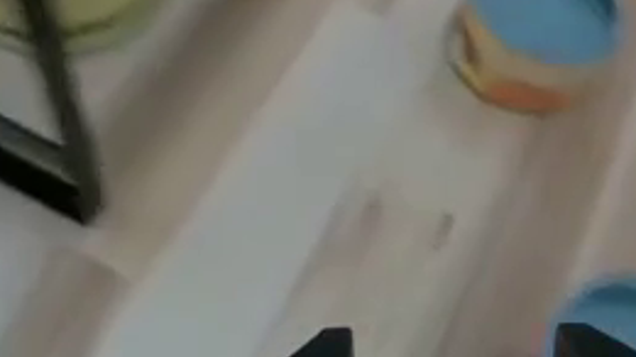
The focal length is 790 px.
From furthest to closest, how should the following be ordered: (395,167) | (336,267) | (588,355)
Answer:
(395,167)
(336,267)
(588,355)

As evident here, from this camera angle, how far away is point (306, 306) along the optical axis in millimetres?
267

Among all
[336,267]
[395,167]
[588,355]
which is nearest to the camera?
[588,355]

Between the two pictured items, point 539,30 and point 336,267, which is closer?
point 336,267

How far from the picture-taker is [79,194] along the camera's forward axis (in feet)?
0.836

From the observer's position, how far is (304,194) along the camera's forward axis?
0.288m

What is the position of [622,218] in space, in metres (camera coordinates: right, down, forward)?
(0.119, 0.016, 0.300)

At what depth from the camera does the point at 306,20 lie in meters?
0.327

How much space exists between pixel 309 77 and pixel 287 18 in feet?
0.096

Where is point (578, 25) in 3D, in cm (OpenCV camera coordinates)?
(10.2, -6.0, 30.6)

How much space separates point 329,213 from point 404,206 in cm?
2.8

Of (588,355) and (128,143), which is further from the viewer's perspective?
(128,143)

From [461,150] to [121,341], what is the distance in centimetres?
14.3

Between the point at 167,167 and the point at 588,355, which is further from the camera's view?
the point at 167,167

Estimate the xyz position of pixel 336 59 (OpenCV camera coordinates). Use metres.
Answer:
(0.008, -0.047, 0.320)

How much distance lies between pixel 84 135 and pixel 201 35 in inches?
3.81

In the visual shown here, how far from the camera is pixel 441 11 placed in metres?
0.340

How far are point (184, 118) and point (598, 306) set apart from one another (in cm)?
16.1

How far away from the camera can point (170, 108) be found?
0.980 feet

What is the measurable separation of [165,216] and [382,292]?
3.12 inches

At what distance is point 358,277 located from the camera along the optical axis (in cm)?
27.4

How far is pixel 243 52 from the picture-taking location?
1.034 ft

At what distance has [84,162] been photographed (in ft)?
0.795
